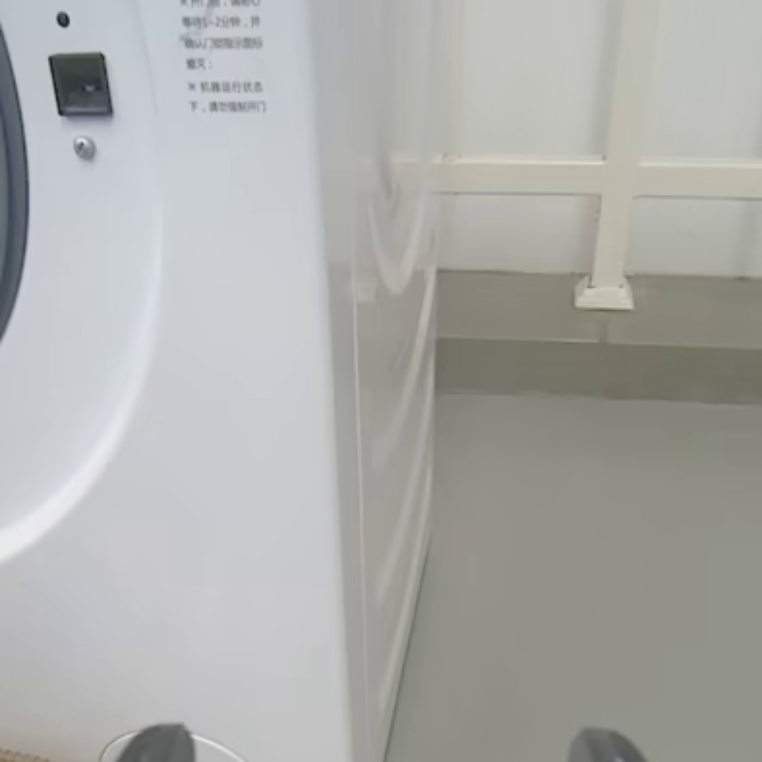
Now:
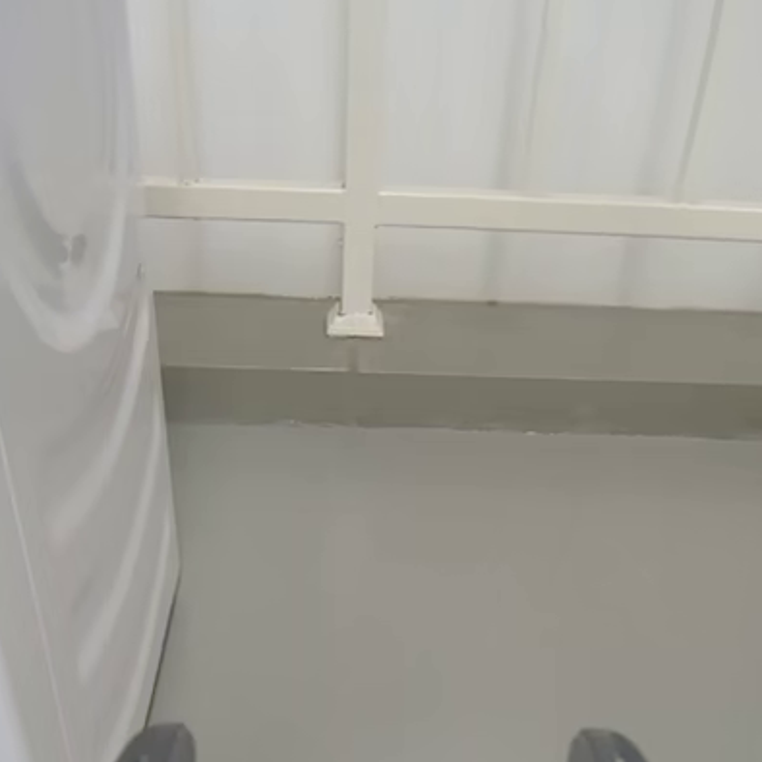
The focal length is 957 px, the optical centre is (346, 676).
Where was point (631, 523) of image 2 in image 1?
out of view
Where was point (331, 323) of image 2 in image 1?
[580, 296]
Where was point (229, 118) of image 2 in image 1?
[493, 95]
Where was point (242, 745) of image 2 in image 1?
[494, 690]
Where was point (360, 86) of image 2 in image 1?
[631, 57]
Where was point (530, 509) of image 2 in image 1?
out of view
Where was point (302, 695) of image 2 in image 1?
[551, 648]
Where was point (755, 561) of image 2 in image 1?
out of view
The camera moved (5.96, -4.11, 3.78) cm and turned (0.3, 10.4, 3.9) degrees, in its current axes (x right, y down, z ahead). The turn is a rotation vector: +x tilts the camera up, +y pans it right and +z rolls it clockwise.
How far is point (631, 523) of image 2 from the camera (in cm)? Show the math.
Same point in image 1: out of view, so can't triangulate
Depth ≈ 99.9 cm
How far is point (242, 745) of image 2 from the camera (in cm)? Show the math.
Same point in image 1: (494, 690)
Lens distortion: small
With the camera's turn undone = (494, 690) rotated by (-0.3, -10.4, -3.9) degrees = (320, 691)
Shift in x = 320 − 242 = 78 px
Pixels from centre = 320 − 346 = -26 px
Depth = (focal length × move right − pixels from centre × move ahead) ÷ shift = (957 × 5.96 − (-26) × 3.78) ÷ 78 = (5703.72 − (-98.28)) ÷ 78 = 5802 ÷ 78 = 74.4 cm
